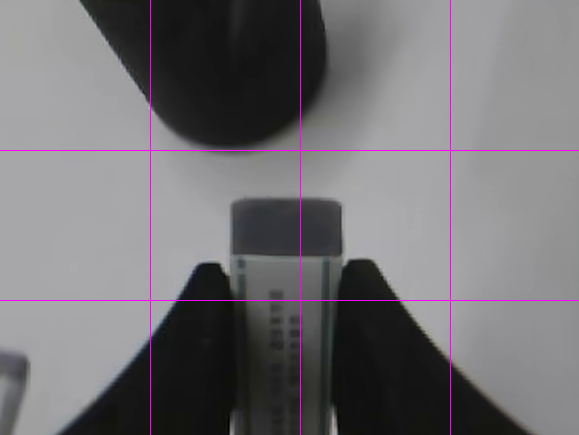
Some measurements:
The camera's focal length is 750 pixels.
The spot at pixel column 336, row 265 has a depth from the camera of 0.10 meters.
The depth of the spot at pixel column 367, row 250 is 0.28 meters.
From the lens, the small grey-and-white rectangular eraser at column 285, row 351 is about 0.11 meters away.
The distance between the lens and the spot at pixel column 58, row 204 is 0.30 meters.
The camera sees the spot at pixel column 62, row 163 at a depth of 0.31 meters.
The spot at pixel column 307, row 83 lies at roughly 0.28 meters from the camera.
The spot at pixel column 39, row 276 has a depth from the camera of 0.29 meters.
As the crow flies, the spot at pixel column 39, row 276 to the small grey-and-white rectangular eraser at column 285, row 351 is 0.21 meters.
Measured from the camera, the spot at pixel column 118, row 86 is 0.32 meters away.
